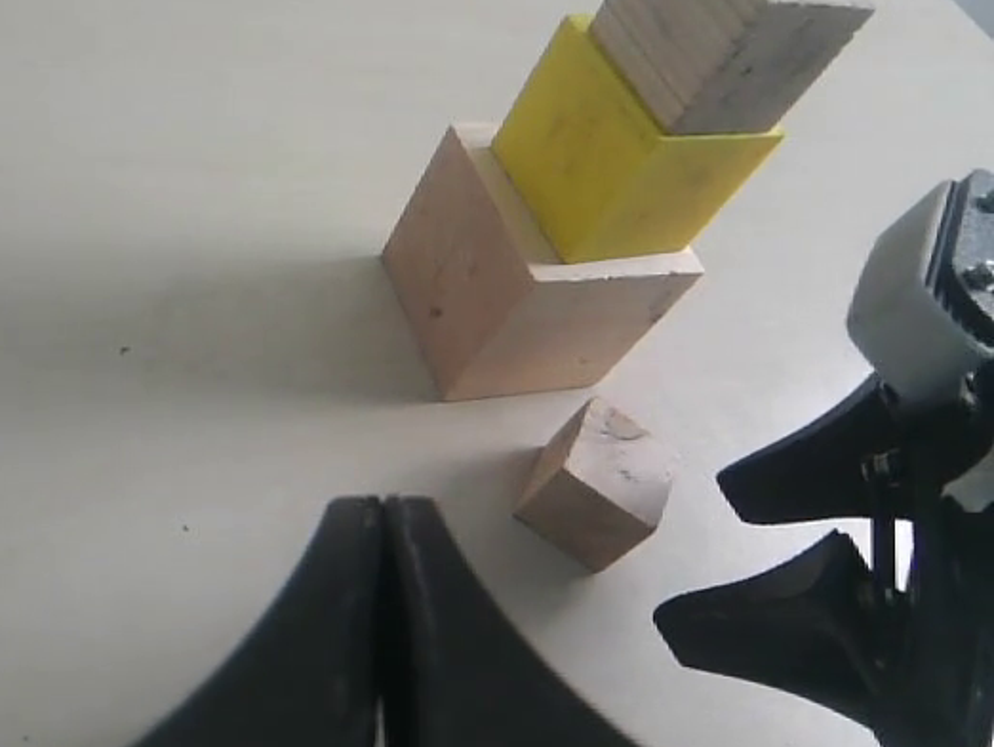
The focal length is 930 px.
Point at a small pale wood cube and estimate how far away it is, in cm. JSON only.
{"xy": [598, 488], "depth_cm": 32.8}
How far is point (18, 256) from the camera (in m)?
0.344
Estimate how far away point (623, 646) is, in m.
0.336
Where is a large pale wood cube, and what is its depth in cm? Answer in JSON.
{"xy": [509, 321], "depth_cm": 33.5}
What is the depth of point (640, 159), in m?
0.292
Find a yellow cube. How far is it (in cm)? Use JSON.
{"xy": [616, 187], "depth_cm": 30.2}
